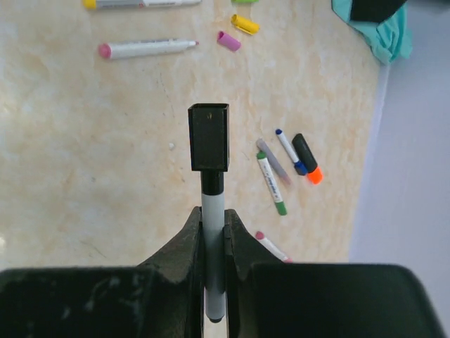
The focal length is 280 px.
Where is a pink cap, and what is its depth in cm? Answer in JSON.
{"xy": [226, 40], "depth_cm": 33.2}
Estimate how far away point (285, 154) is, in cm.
45.5
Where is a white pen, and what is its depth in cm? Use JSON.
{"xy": [144, 47], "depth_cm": 26.6}
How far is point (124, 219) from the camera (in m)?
0.285
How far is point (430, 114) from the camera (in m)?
0.612
